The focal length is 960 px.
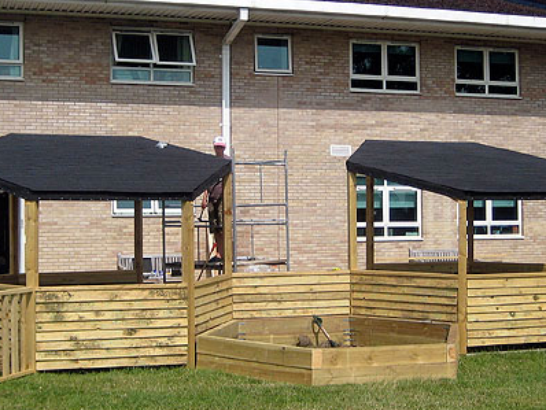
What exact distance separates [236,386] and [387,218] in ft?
35.9

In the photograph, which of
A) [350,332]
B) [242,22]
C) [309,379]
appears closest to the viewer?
[309,379]

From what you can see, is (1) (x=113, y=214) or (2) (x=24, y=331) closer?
(2) (x=24, y=331)

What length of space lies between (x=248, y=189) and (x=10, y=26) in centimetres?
544

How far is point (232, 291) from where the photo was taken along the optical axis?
1227cm

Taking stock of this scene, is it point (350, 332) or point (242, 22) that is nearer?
point (350, 332)

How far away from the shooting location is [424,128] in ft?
66.6

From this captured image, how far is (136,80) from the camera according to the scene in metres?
18.9

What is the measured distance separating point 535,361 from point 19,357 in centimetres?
588

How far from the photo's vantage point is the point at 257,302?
40.4 ft

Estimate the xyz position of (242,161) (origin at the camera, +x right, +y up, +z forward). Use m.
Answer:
(-0.61, 0.87, 19.10)

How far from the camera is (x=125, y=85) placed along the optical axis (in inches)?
739

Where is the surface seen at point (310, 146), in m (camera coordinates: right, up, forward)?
(0.77, 1.20, 19.59)

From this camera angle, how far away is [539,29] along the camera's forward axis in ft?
65.2

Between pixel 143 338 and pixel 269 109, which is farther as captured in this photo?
pixel 269 109

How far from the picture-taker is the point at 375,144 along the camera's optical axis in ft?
47.9

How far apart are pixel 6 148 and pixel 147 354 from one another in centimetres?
343

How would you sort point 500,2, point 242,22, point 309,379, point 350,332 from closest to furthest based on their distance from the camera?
point 309,379
point 350,332
point 242,22
point 500,2

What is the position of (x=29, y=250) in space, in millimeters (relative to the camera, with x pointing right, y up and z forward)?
(-2665, -498, 10674)

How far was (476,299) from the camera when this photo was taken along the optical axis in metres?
11.8

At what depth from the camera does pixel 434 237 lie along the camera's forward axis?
20160 millimetres

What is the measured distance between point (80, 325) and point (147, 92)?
9061 mm

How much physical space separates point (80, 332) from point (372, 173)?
179 inches
